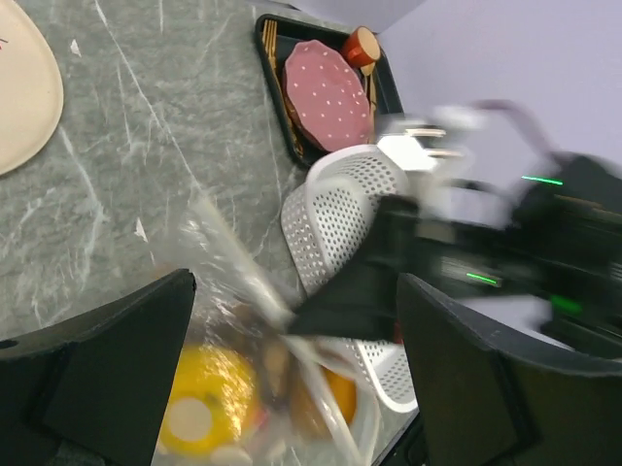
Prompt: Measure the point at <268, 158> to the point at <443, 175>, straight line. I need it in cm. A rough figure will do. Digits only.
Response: 33

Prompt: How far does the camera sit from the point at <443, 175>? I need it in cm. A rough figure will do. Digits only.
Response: 25

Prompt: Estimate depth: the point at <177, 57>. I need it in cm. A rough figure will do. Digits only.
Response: 46

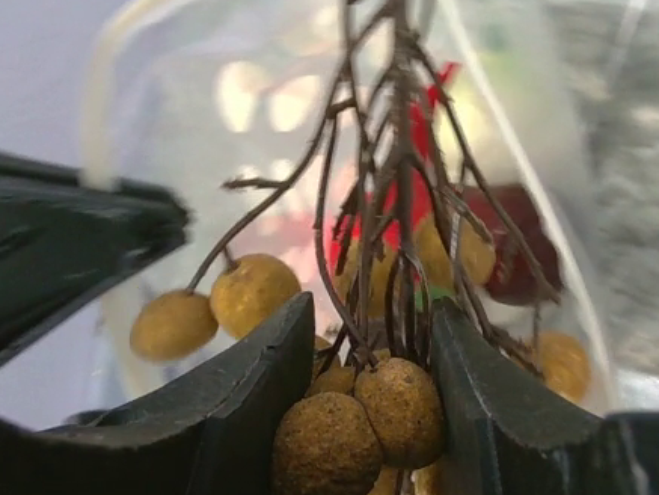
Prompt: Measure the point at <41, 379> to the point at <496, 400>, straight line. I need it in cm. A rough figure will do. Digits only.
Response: 81

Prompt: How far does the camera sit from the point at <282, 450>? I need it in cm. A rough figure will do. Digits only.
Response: 10

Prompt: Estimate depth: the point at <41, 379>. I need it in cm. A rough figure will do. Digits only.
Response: 78

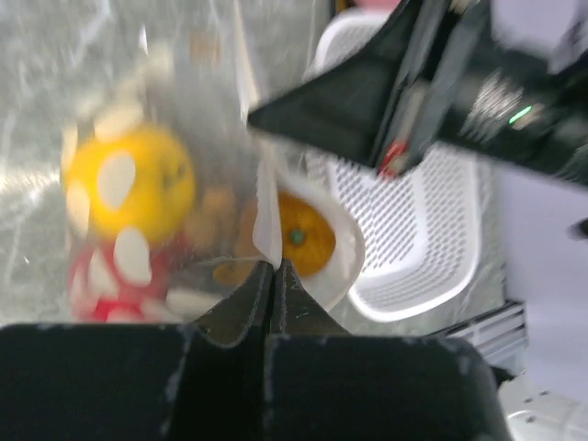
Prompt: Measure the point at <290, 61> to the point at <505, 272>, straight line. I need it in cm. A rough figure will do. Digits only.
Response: 60

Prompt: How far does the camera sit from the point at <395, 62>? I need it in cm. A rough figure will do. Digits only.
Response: 19

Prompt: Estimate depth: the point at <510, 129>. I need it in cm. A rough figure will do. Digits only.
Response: 18

